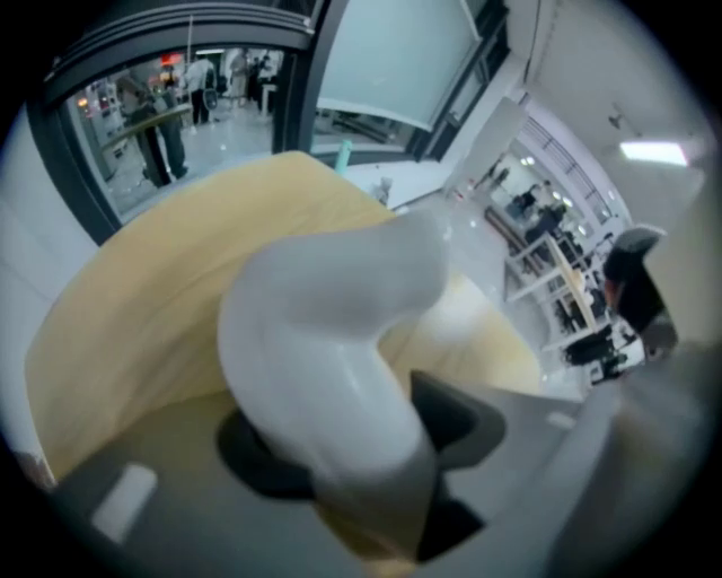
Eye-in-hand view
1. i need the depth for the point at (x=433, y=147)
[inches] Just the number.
83.1
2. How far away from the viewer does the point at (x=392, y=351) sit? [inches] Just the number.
5.7
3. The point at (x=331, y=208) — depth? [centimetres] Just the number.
21.5
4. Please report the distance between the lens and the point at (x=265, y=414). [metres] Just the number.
0.062
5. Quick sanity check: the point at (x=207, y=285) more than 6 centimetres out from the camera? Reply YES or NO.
YES
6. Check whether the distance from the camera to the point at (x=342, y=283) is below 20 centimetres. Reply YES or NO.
YES
